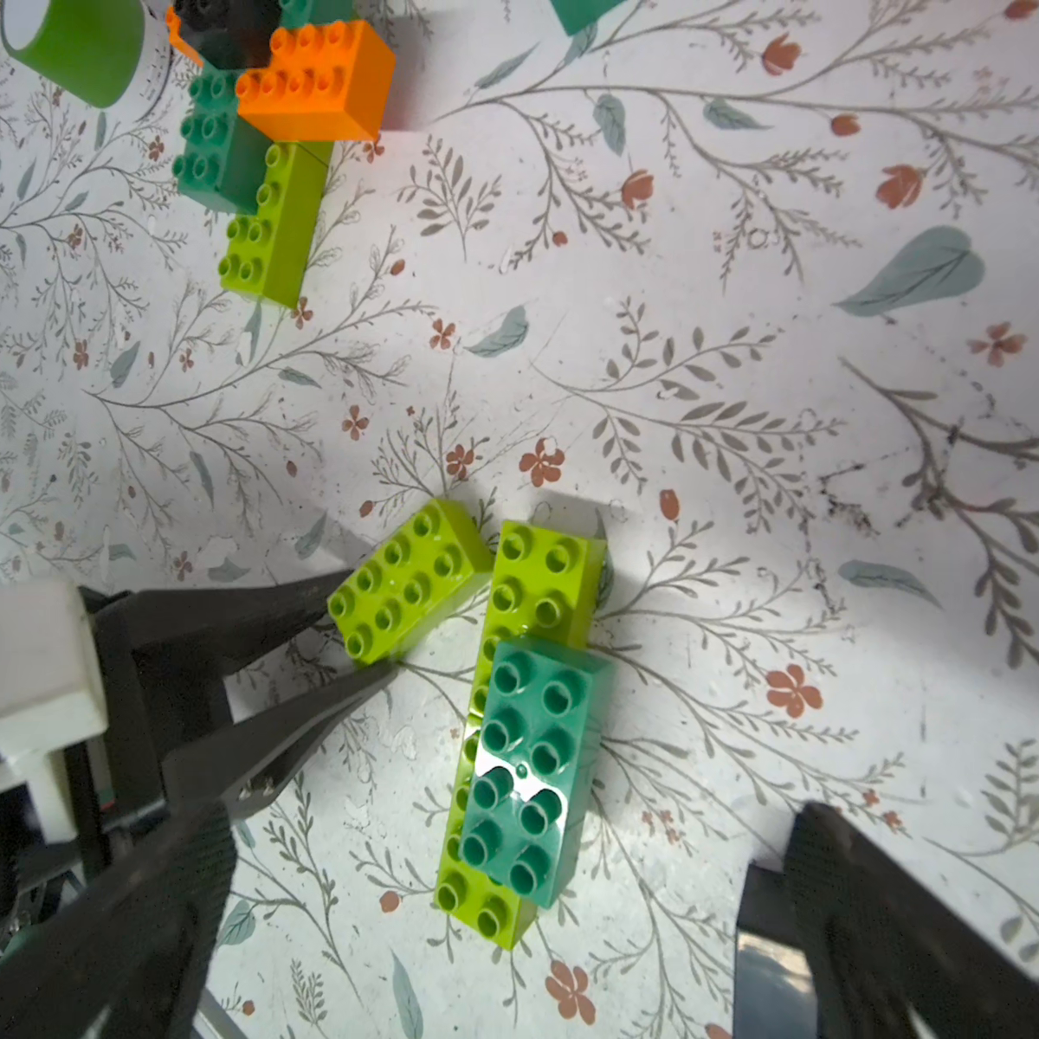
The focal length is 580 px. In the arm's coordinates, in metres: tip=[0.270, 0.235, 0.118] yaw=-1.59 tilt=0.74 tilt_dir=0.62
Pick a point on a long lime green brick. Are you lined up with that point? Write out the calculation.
Long lime green brick: pixel (416, 582)
Going straight down, the gripper lands at: (670, 712)
Gap right in the image ~ -0.080 m
Gap up in the image ~ 0.038 m
Image right, in the arm's axes = (cos(yaw), sin(yaw)) = (cos(-1.59), sin(-1.59)) = (-0.019, -1.000)
Image up, in the arm's axes = (-sin(yaw), cos(yaw)) = (1.000, -0.019)
Move = gap right * image right + gap up * image up = -0.080 * (-0.019, -1.000) + 0.038 * (1.000, -0.019) = (0.040, 0.079) m
Target = tip + move = (0.270, 0.235) + (0.040, 0.079) = (0.310, 0.314) m
Length of the move = sqrt(0.040**2 + 0.079**2) = 0.089 m
Lined up (within 0.02 m)? 0.089 >= 0.02, so no
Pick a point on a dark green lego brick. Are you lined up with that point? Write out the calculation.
Dark green lego brick: pixel (219, 167)
Going straight down, the gripper lands at: (670, 712)
Gap right in the image ~ -0.177 m
Gap up in the image ~ 0.203 m
Image right, in the arm's axes = (cos(yaw), sin(yaw)) = (cos(-1.59), sin(-1.59)) = (-0.019, -1.000)
Image up, in the arm's axes = (-sin(yaw), cos(yaw)) = (1.000, -0.019)
Move = gap right * image right + gap up * image up = -0.177 * (-0.019, -1.000) + 0.203 * (1.000, -0.019) = (0.206, 0.173) m
Target = tip + move = (0.270, 0.235) + (0.206, 0.173) = (0.476, 0.408) m
Length of the move = sqrt(0.206**2 + 0.173**2) = 0.269 m
Lined up (within 0.02 m)? 0.269 >= 0.02, so no
